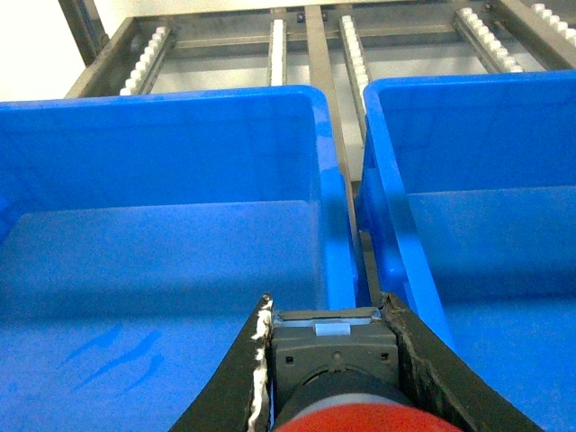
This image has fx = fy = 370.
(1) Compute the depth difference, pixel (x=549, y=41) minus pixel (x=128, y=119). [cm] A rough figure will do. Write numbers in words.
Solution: Thirty-six centimetres.
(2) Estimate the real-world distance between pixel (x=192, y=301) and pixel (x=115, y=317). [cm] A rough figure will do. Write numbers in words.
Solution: Eight centimetres.
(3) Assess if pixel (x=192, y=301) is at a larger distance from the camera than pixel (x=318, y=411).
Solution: Yes.
